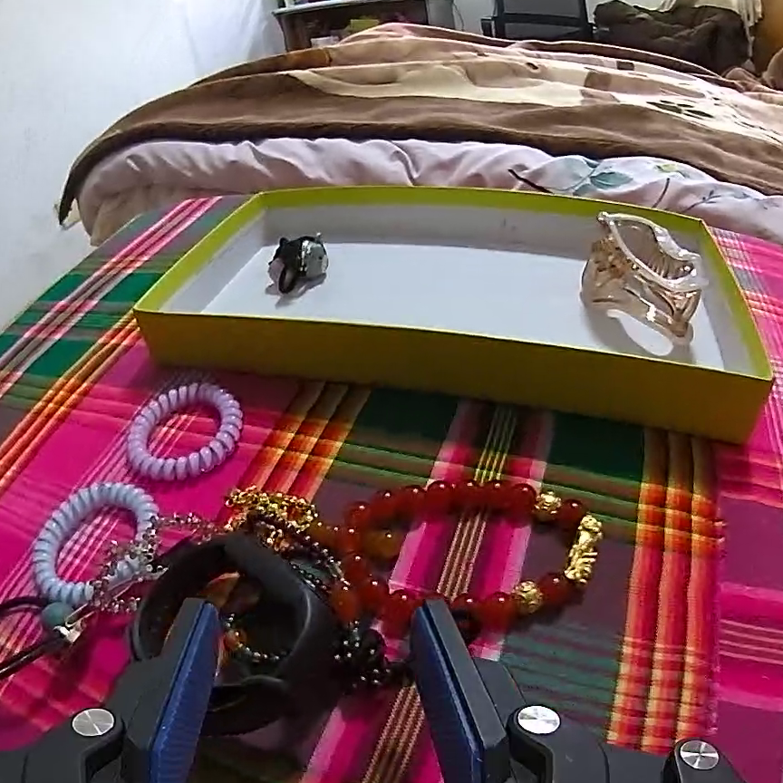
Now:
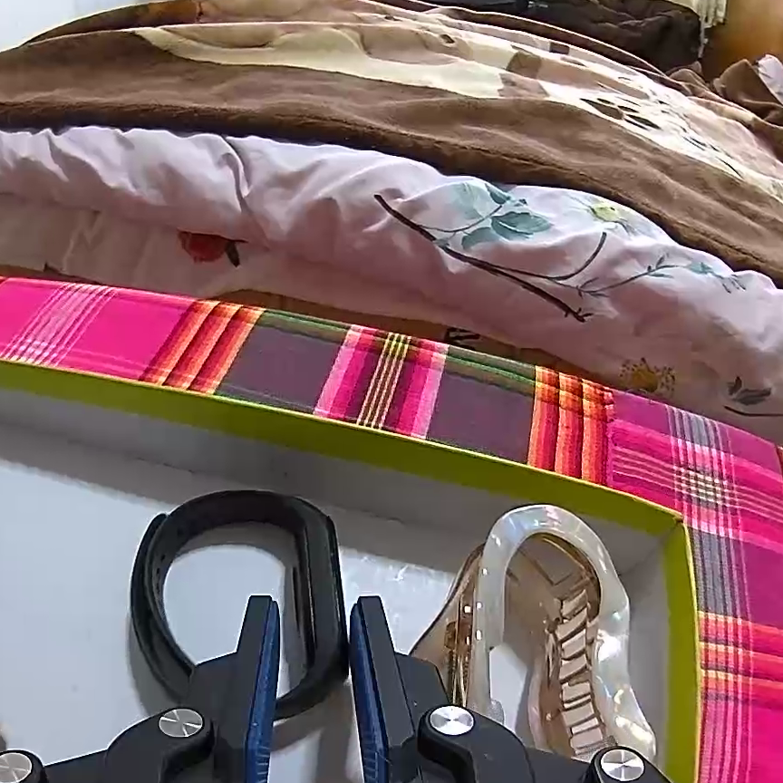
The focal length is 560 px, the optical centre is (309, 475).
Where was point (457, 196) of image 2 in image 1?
[564, 166]
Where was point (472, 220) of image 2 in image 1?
[577, 180]
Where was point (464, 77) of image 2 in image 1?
[552, 94]
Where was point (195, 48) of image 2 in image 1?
[339, 85]
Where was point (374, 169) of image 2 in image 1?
[504, 153]
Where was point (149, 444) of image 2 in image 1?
[441, 220]
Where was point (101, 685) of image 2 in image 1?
[443, 295]
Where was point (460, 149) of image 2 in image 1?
[560, 139]
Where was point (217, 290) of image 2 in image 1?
hidden
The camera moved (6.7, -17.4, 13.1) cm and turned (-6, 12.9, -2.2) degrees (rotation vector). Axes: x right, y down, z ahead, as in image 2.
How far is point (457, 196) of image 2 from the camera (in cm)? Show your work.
In image 1: (564, 166)
Lens distortion: too large to triangulate
Estimated depth ≈ 40.6 cm
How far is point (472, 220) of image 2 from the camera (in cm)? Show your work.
In image 1: (577, 180)
Lens distortion: too large to triangulate
Estimated depth ≈ 40.1 cm
